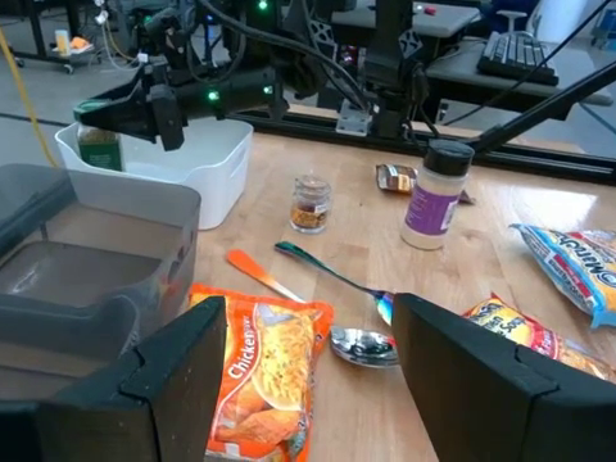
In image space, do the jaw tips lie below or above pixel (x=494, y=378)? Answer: above
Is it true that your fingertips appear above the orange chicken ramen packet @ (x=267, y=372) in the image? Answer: yes
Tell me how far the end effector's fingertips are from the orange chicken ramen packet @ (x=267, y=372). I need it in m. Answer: roughly 0.169 m
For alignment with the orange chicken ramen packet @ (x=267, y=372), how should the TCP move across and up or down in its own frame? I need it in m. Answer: left 0.011 m, down 0.117 m
